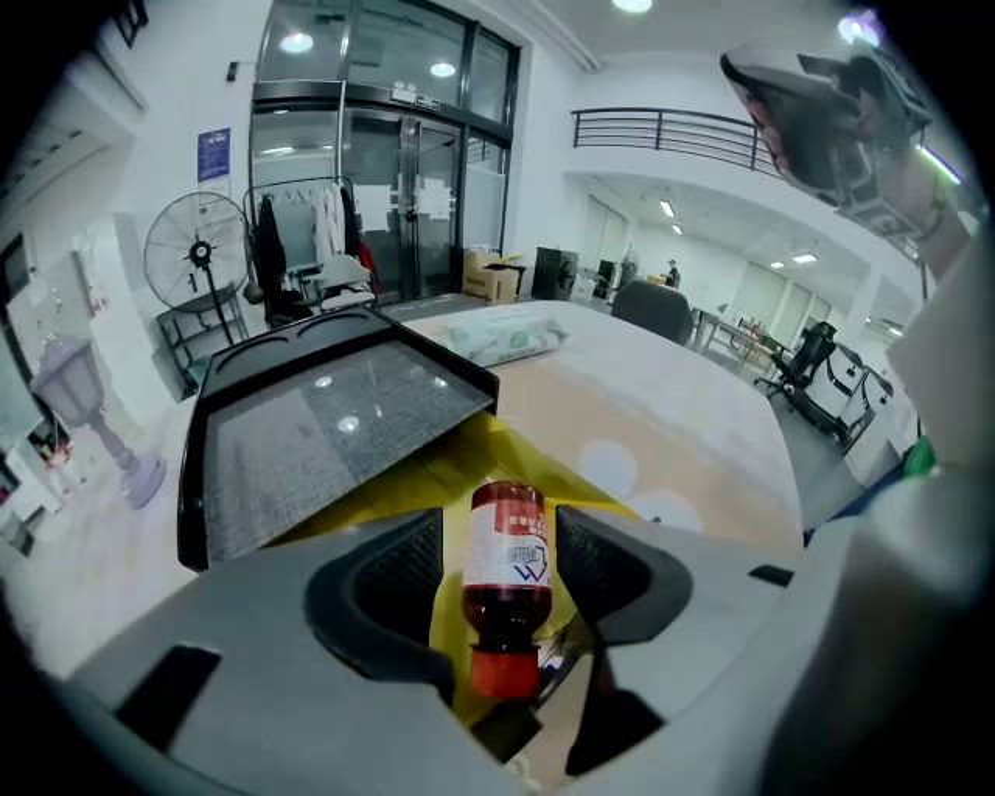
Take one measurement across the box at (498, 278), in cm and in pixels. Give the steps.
True size ~ 85.2 cm
Opposite edges: (463, 275), (518, 280)
Size in the image = sqrt((518 - 463)**2 + (280 - 275)**2) = 55 px
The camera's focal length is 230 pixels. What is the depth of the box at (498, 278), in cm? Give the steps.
Distance from the camera = focal length * true size / size in the image = 230 * 85.2 / 55 = 356.3 cm
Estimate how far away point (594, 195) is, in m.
4.48
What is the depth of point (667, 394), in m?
0.34
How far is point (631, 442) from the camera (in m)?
0.25
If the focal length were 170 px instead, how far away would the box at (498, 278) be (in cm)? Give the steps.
Distance from the camera = focal length * true size / size in the image = 170 * 85.2 / 55 = 263.3 cm
